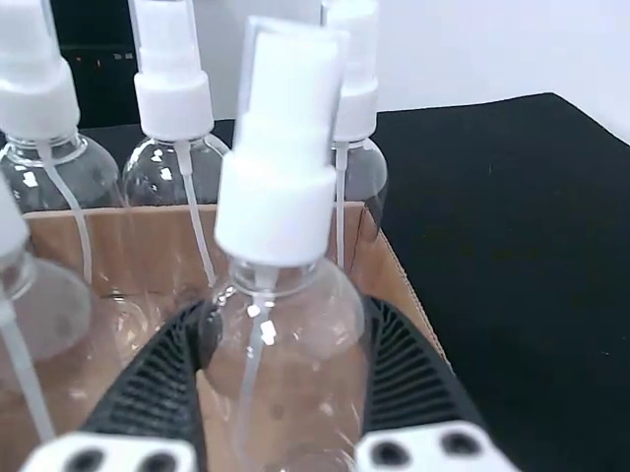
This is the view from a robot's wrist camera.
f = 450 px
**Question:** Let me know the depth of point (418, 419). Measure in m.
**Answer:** Approximately 0.086 meters

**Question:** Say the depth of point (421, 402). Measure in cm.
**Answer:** Approximately 8.8 centimeters

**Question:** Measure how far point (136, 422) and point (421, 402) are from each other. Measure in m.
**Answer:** Approximately 0.054 meters

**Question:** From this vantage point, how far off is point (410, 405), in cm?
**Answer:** Approximately 8.7 centimeters

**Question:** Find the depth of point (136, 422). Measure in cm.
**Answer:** Approximately 8.3 centimeters

